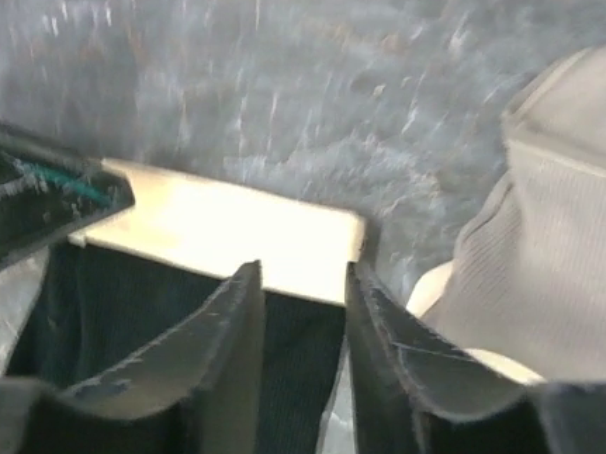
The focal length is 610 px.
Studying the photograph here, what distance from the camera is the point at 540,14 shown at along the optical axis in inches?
10.04

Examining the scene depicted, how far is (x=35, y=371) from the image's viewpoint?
27.5 centimetres

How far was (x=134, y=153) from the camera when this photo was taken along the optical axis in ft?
0.954

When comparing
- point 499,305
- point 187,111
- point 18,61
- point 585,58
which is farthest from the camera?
point 18,61

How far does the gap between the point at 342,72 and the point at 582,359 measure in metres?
0.158

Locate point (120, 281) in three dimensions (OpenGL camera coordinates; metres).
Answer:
(-0.079, -0.024, -0.265)

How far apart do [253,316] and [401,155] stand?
0.518 feet

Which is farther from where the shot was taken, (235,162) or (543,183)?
(235,162)

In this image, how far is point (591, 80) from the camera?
0.230 metres

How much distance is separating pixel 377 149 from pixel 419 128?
2.0 centimetres

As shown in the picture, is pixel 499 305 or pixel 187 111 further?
pixel 187 111

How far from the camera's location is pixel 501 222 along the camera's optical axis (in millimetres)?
213

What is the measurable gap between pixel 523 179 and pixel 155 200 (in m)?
0.152

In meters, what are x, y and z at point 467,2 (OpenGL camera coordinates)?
(0.073, 0.100, -0.264)

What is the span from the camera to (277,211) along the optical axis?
0.821 feet

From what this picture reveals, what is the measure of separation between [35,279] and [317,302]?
5.59 inches

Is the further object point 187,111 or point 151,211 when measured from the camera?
point 187,111

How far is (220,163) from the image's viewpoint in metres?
0.279

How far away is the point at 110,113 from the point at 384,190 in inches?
5.56

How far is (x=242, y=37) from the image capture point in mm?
287

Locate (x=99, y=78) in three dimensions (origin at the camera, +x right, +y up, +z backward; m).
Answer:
(-0.102, 0.075, -0.303)

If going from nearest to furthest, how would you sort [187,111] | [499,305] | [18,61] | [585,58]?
1. [499,305]
2. [585,58]
3. [187,111]
4. [18,61]

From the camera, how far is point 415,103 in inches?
10.31
